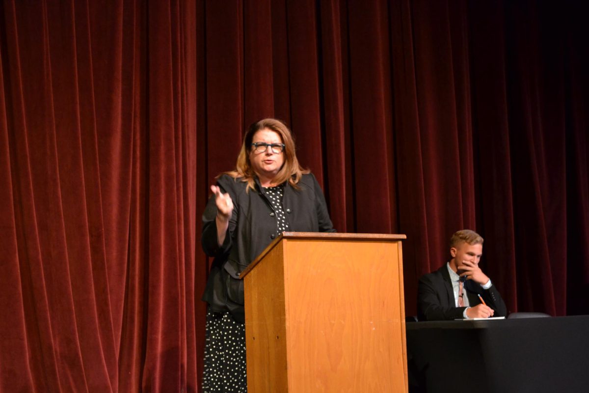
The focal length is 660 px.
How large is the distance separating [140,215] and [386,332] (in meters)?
2.06

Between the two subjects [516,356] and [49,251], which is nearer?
[516,356]

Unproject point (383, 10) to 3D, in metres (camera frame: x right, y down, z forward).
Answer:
(0.60, -1.25, 4.46)

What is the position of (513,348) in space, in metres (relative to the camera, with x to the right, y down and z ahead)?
(0.86, 0.59, 2.60)

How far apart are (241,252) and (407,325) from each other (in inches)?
38.0

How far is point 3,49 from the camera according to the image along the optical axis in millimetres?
3404

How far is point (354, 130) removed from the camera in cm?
429

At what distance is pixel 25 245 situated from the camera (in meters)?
3.29

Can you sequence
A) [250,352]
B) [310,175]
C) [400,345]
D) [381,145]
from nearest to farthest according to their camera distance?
[400,345] → [250,352] → [310,175] → [381,145]

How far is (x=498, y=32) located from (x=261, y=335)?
11.5ft

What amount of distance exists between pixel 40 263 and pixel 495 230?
298 cm

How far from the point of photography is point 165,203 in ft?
11.8

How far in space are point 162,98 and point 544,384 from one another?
2.38 m

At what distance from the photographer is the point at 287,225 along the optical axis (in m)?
2.54

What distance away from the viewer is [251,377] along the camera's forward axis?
224cm

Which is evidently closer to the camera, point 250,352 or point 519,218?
point 250,352

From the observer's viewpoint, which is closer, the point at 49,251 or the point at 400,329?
the point at 400,329

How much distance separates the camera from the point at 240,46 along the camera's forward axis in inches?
156

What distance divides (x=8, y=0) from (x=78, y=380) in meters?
1.94

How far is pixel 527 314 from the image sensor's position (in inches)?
145

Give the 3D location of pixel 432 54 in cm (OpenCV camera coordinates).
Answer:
(96, -99, 461)

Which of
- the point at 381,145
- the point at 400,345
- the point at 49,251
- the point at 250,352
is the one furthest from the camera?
the point at 381,145

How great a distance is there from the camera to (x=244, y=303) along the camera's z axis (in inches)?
95.0
